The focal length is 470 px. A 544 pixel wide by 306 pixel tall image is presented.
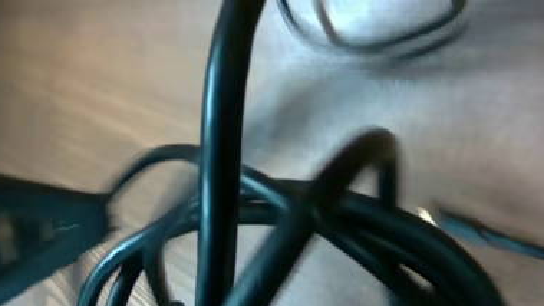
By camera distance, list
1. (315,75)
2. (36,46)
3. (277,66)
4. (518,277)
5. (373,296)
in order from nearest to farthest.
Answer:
(518,277) → (373,296) → (315,75) → (277,66) → (36,46)

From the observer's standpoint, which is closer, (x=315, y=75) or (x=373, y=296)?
(x=373, y=296)

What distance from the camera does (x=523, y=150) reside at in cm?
23.2

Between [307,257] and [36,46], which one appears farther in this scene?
[36,46]

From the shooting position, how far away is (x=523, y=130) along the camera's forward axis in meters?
0.232

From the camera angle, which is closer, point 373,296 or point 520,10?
point 520,10

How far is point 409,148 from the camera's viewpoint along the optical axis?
26.6 centimetres

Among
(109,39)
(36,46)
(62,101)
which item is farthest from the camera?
(36,46)

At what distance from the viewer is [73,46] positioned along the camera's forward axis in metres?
0.528

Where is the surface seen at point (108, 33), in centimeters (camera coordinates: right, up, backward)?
(-17.4, 12.7, -47.6)

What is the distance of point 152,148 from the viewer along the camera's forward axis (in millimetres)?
420

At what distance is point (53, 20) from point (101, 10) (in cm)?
12.3

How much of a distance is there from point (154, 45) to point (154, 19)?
24mm

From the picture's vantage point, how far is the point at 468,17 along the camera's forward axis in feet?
0.814

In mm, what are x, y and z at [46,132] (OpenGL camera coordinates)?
(-293, 26, -571)

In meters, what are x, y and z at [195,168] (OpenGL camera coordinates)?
(-0.063, -0.013, -0.379)

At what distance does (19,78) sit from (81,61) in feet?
0.640

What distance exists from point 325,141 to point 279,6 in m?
0.102

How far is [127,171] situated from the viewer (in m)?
0.440

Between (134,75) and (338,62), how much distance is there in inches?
9.04

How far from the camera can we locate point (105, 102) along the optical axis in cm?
47.7

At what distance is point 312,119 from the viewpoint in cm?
30.7

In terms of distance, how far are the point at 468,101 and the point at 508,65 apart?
0.077 feet
